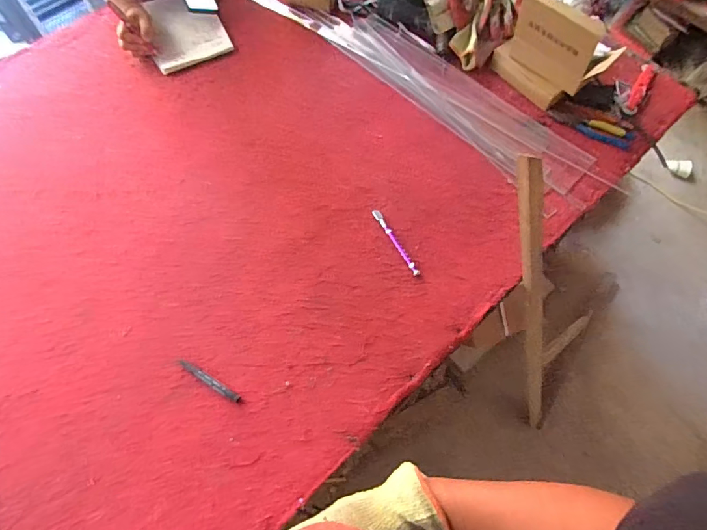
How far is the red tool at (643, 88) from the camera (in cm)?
103.2
